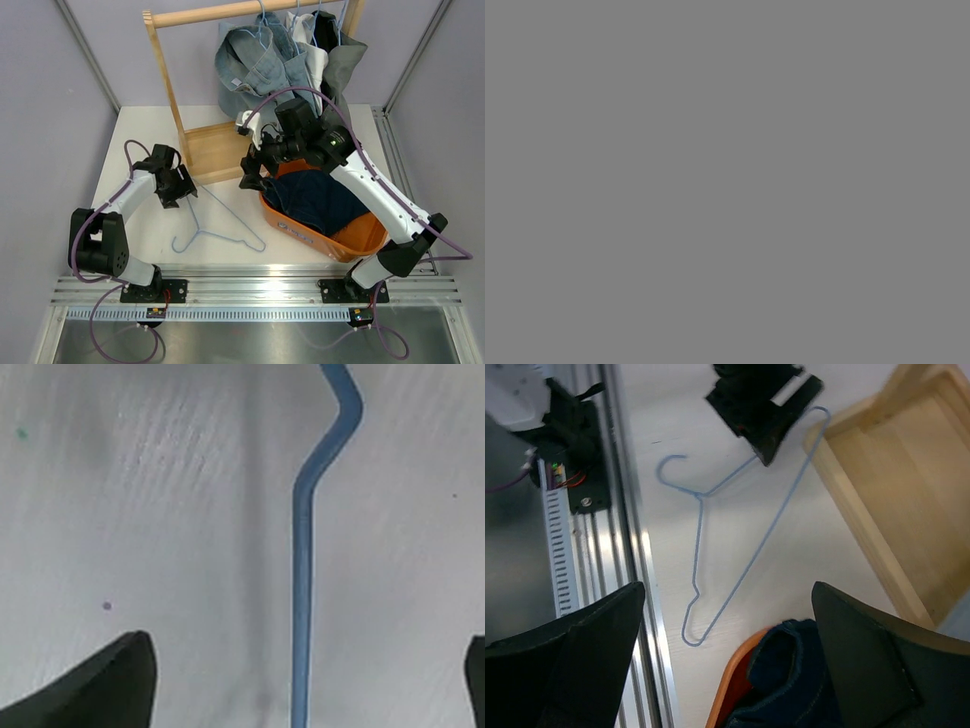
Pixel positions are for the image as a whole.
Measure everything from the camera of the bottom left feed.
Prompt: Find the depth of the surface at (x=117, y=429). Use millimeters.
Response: around 178mm

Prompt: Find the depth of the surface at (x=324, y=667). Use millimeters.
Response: around 234mm

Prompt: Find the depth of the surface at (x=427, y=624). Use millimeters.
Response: around 232mm

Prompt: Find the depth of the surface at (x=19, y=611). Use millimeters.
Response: around 201mm

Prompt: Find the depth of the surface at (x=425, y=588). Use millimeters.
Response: around 224mm

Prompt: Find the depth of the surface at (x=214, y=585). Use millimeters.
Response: around 208mm

